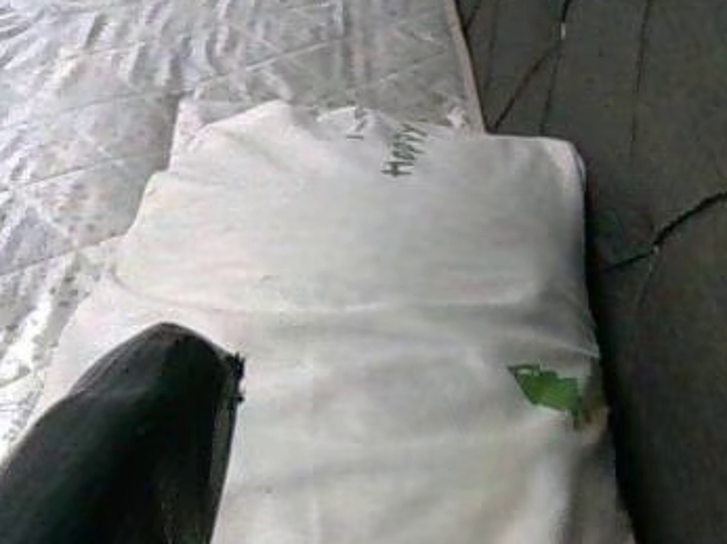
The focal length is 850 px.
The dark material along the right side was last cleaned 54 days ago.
Camera-to-pixel x=333, y=290 range, in inches?
16.4 in.
From where this photo was taken, how far away is the pillow near x=387, y=467, in inches?
13.0 in.
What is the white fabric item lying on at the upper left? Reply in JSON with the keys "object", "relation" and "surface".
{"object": "white fabric item", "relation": "on", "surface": "shiny quilted cover"}
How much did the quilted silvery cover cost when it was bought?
Can't tell from the photo.
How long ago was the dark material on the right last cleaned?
It was last cleaned 54 days ago.
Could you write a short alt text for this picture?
A white fabric item with dark lettering and a green patch lies on a shiny quilted surface beside dark material.
